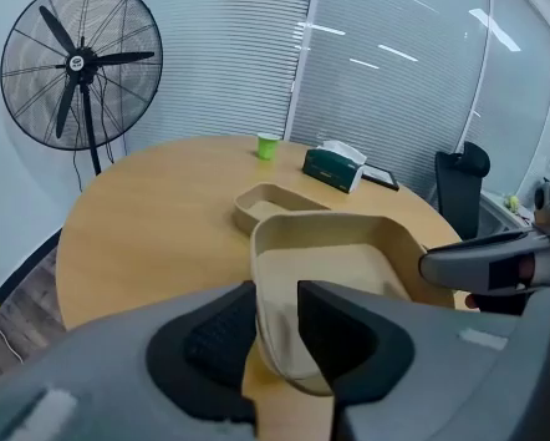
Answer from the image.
The camera is separated from point (354, 102) by 80.4 centimeters.
Point (115, 116) and point (107, 118) are 4.6 centimeters apart.
Depth-wise, of point (107, 118) and point (390, 226), the nearer is point (390, 226).
The z-distance from the camera to point (412, 57) is 61.5 centimeters.
The 3D distance between point (398, 170) and point (290, 49) comes to 91.7 centimeters.
Point (398, 170) is at a depth of 100.1 centimeters.
The range from the camera to point (290, 49) is 66.9 centimeters.
